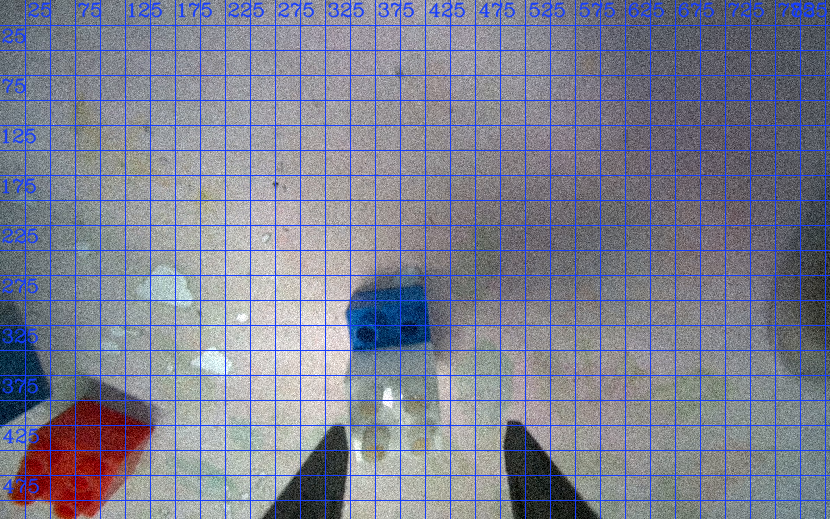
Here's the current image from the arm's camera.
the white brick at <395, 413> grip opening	3.2 cm.
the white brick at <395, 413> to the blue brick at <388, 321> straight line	3.0 cm.
